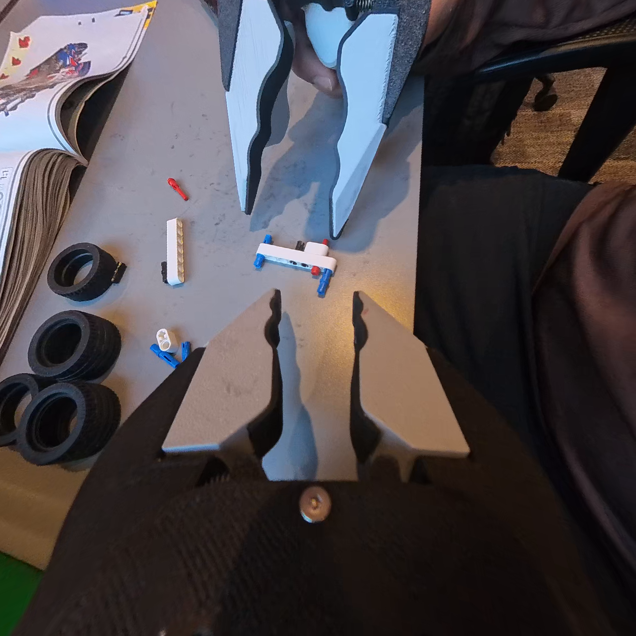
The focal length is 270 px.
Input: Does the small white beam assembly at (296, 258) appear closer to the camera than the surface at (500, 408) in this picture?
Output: Yes
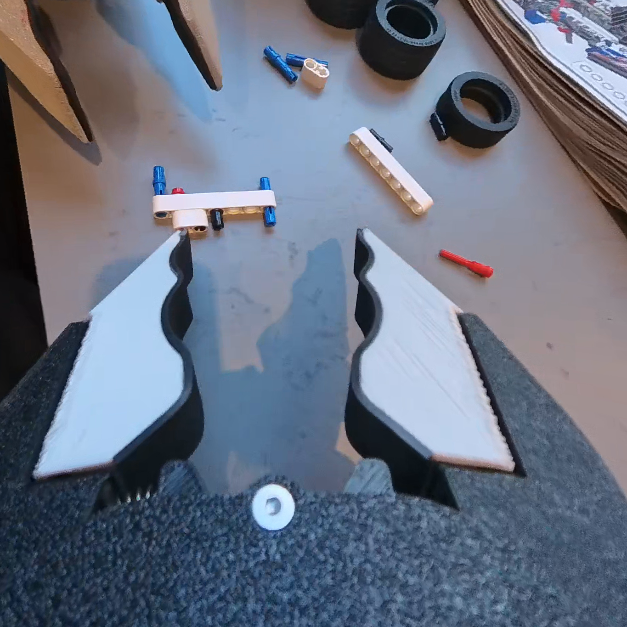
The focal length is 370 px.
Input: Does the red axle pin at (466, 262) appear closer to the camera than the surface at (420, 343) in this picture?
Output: No
